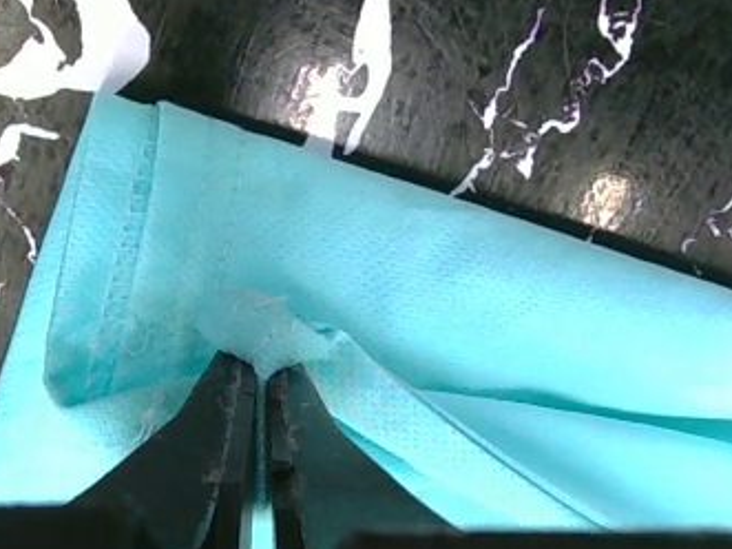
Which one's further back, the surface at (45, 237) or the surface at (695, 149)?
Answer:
the surface at (695, 149)
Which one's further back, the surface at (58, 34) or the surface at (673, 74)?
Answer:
the surface at (673, 74)
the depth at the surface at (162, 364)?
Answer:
18.1 centimeters
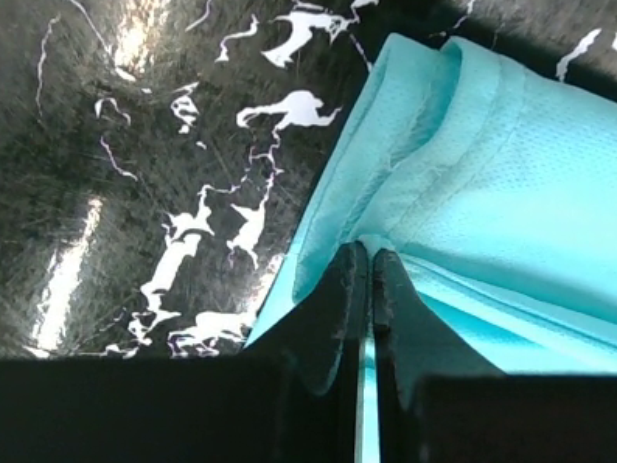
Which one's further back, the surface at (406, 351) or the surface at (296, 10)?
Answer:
the surface at (296, 10)
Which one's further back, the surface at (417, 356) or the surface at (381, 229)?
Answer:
the surface at (381, 229)
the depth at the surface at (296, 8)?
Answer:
12.5 centimeters
